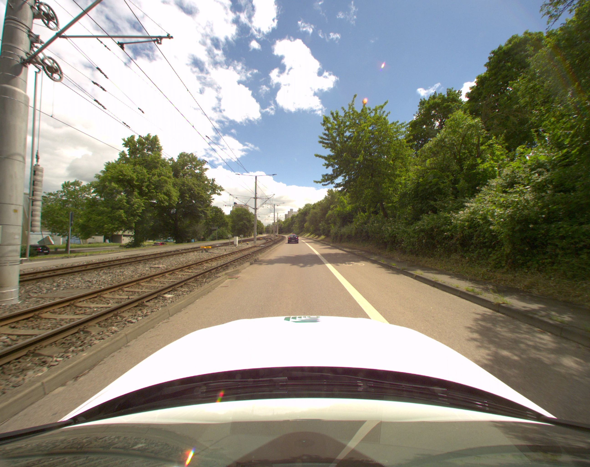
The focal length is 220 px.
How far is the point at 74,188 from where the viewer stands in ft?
123

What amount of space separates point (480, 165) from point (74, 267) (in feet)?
60.0

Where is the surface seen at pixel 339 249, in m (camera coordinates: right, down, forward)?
(3.70, 1.60, 20.25)

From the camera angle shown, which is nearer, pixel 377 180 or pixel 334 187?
pixel 377 180

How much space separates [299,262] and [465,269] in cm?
707

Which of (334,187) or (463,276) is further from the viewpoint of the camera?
(334,187)

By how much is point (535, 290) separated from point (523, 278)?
63 cm

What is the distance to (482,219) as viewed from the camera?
7088 millimetres

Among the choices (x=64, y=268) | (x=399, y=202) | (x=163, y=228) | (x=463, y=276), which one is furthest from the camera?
(x=163, y=228)

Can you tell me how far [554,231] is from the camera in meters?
5.18

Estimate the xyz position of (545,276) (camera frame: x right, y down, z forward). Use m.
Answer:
(5.86, 1.02, 5.24)

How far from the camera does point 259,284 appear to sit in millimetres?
6789

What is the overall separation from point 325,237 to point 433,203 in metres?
37.7

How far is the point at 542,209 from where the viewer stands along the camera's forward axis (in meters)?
5.58

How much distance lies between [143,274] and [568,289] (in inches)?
470

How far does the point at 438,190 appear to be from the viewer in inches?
434

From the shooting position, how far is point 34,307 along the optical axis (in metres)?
4.26

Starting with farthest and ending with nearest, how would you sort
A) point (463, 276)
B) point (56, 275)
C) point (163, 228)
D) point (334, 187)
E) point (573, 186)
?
point (163, 228)
point (334, 187)
point (56, 275)
point (463, 276)
point (573, 186)

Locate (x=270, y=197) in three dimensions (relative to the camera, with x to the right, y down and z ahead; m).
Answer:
(-4.51, -5.32, 34.80)

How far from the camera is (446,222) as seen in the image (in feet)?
29.5

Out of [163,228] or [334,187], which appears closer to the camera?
[334,187]

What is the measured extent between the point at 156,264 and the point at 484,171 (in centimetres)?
1600

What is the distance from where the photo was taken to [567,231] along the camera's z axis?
490 centimetres
